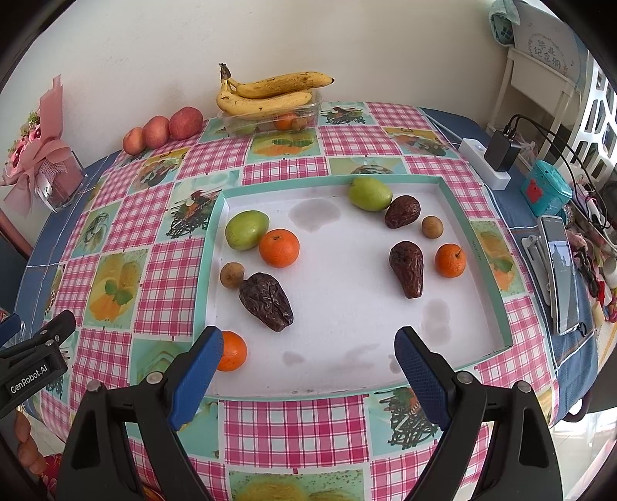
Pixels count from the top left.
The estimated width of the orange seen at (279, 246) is four centimetres.
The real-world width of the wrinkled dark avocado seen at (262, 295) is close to three centimetres.
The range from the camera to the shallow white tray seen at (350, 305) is twenty-two centimetres.
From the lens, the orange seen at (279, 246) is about twenty-two centimetres away.
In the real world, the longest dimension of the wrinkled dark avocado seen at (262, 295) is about five centimetres.
